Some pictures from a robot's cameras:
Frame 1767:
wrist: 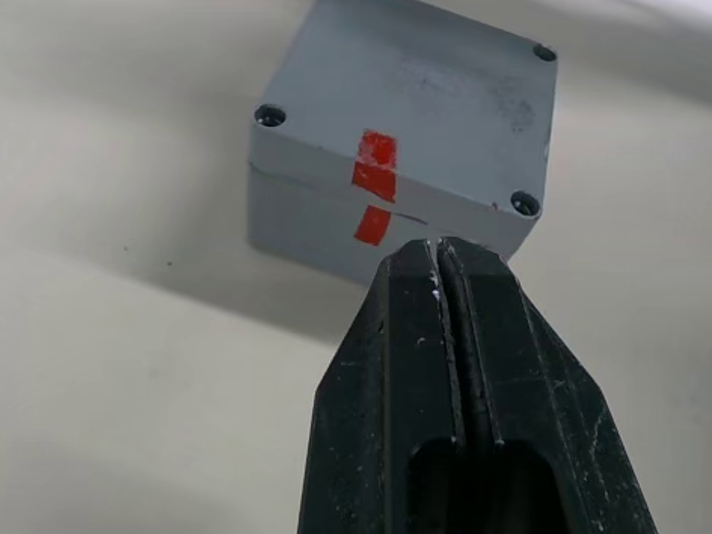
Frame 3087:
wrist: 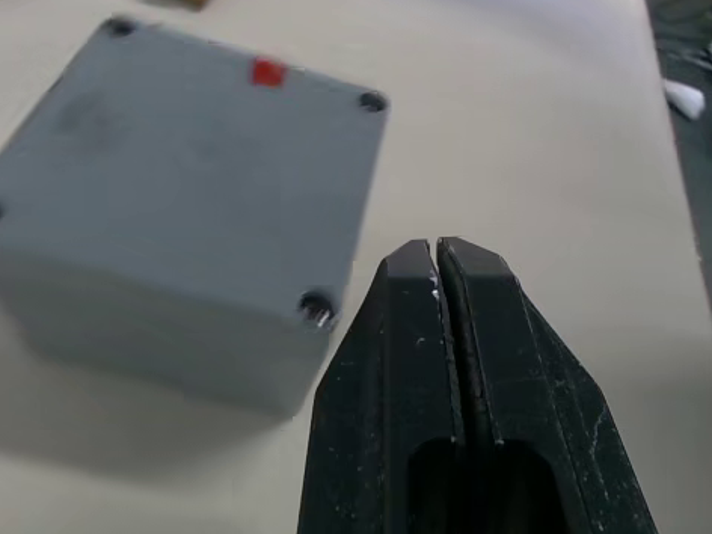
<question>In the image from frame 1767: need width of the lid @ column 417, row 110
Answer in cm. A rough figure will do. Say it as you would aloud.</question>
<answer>Seven centimetres.</answer>
